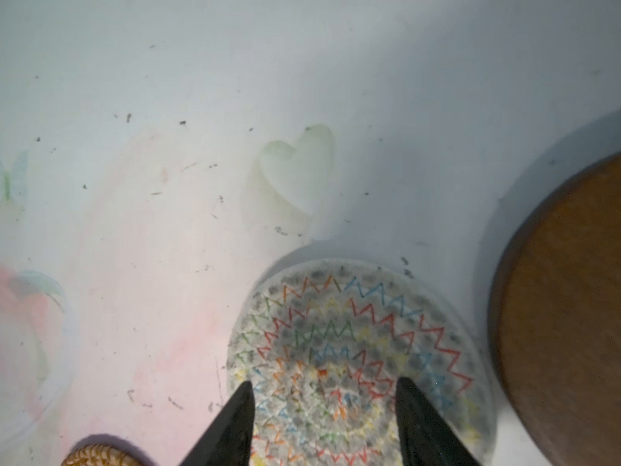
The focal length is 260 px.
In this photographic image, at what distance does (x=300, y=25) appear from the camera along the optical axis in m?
0.109

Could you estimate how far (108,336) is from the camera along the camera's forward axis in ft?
0.493

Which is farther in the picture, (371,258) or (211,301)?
(211,301)

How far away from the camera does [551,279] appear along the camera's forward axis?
0.077 m

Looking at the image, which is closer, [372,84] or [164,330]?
[372,84]

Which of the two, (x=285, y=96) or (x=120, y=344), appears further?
(x=120, y=344)

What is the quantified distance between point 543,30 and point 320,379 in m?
0.140

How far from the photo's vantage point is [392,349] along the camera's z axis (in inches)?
3.82

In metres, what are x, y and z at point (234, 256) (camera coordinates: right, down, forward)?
(-0.035, 0.010, 0.122)

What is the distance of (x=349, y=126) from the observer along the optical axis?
10.4 cm

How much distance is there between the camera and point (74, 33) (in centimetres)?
15.0

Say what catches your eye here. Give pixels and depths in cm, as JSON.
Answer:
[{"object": "brown disc", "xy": [596, 302], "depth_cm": 7.4}, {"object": "pale woven coaster", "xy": [346, 354], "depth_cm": 10.4}]

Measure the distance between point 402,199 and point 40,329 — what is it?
22.8 centimetres

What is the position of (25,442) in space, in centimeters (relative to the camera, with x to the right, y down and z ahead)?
(-19.4, 13.2, 18.0)

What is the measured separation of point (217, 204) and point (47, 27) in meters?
0.145

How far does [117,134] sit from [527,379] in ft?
0.668

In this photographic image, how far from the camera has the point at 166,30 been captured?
0.130 m

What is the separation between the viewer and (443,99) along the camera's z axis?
0.093 metres
